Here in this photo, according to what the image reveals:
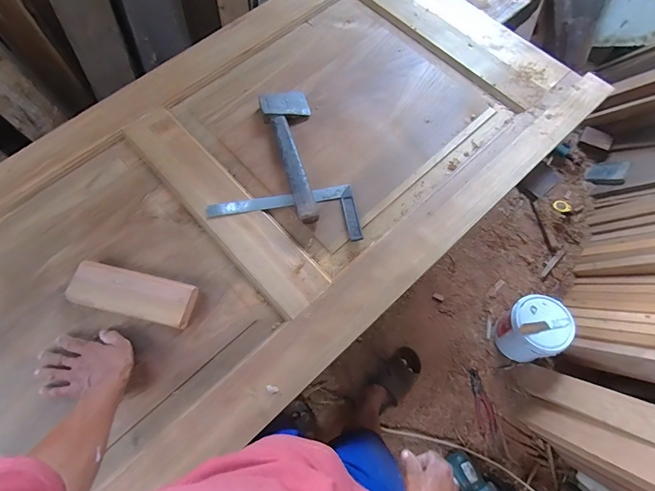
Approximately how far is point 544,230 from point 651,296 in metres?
0.418

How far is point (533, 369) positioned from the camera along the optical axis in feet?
4.075

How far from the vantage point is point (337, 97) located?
88.6cm

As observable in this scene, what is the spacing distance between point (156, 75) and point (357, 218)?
612 mm

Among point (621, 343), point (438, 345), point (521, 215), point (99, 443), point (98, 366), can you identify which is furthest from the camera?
point (521, 215)

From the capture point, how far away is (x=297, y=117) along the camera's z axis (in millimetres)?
860

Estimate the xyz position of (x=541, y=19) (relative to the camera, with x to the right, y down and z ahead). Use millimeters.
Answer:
(864, -914, 1500)

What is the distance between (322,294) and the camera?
703mm

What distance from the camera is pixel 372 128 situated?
0.851 meters

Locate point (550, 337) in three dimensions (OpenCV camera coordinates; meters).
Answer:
(0.674, 0.278, 1.123)

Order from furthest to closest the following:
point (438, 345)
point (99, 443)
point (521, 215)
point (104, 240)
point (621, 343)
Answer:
point (521, 215) > point (438, 345) > point (621, 343) > point (104, 240) > point (99, 443)

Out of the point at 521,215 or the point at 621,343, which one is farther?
the point at 521,215

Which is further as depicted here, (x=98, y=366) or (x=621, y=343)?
(x=621, y=343)

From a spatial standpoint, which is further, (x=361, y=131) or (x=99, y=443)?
(x=361, y=131)

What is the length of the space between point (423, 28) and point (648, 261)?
99.8 centimetres

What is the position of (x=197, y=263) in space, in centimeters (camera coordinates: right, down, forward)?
(-25.7, 3.7, 73.3)

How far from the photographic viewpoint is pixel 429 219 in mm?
757

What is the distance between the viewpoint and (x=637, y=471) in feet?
2.920

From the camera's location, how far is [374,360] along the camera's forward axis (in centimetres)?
130.2

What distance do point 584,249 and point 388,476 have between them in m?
1.213

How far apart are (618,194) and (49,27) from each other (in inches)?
77.56

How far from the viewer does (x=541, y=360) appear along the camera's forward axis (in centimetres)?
125.5

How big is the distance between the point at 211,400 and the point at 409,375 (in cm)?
75.7
